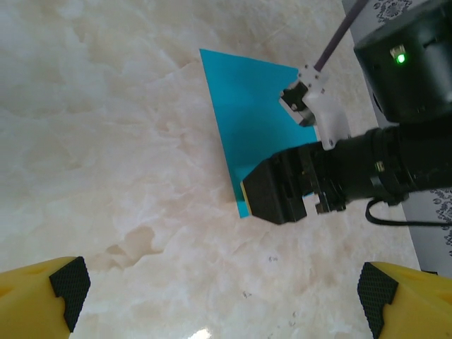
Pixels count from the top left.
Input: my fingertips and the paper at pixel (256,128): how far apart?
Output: 0.272 m
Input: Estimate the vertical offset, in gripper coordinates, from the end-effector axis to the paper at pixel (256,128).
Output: down 0.032 m
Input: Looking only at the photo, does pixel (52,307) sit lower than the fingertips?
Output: yes
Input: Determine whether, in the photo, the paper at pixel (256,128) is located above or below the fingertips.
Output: above
